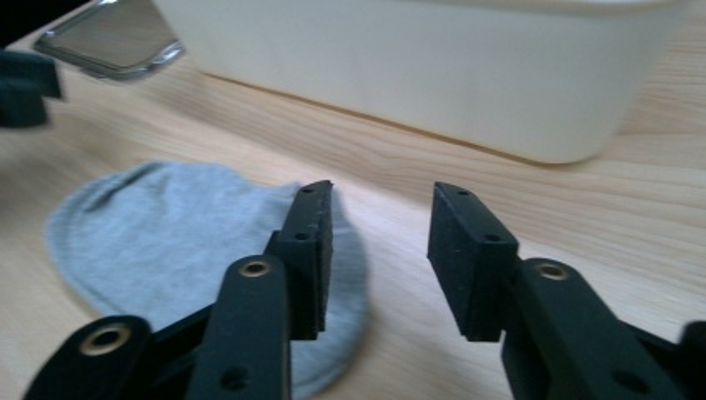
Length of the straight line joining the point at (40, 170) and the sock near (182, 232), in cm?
15.0
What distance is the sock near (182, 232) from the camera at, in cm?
16.5
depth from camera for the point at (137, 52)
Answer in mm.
317
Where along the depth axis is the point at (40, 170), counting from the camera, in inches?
9.3
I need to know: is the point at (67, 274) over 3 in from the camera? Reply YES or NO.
YES
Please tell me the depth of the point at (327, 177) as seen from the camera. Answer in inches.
7.3
